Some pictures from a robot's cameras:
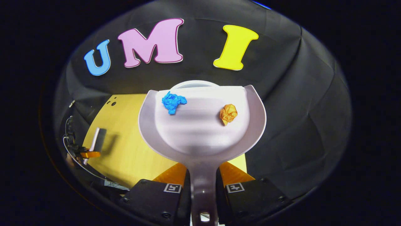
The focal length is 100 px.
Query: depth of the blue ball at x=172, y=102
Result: around 18.1 cm
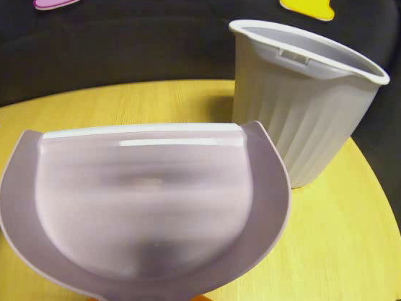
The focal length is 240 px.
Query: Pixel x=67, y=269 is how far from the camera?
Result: around 10.8 cm
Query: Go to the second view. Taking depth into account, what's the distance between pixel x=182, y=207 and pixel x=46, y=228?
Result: around 10.5 cm
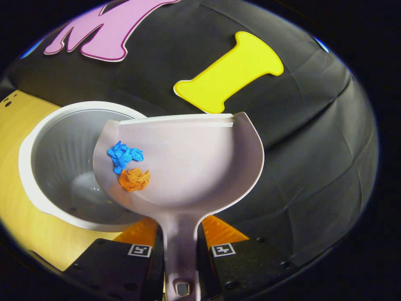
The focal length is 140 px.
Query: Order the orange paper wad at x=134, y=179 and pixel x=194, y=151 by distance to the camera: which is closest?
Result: the orange paper wad at x=134, y=179
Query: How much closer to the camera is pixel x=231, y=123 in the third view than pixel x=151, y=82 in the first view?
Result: 36.3 cm
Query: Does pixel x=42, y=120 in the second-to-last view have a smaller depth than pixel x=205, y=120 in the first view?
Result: no
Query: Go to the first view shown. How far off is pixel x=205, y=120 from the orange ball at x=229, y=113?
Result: around 4.4 cm
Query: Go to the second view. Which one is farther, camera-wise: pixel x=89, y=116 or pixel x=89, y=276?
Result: pixel x=89, y=116
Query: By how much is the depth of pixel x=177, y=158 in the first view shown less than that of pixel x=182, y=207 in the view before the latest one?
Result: 4.4 cm
